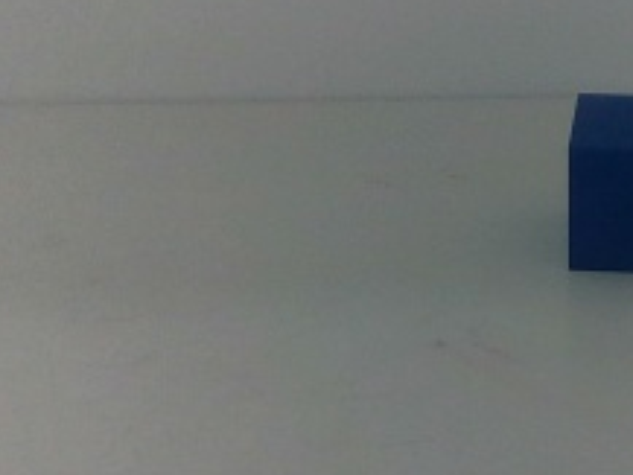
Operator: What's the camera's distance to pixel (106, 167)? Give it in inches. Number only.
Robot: 24.0
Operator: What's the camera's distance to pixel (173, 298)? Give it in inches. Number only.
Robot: 19.4
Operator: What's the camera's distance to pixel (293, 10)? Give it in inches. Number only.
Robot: 25.4
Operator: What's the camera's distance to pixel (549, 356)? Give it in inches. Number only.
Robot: 17.1
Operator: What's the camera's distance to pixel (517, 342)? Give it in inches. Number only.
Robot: 17.5
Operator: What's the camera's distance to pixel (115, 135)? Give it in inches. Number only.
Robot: 25.2
